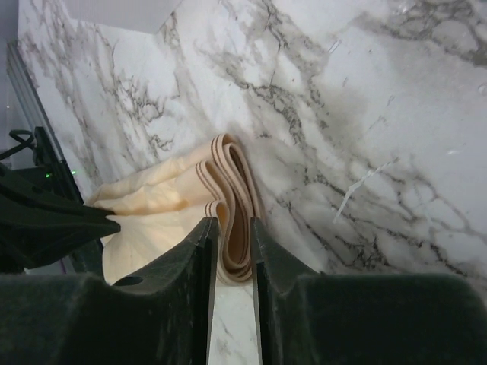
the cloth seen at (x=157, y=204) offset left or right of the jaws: 2.4 inches to the left
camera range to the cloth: 8.9 inches
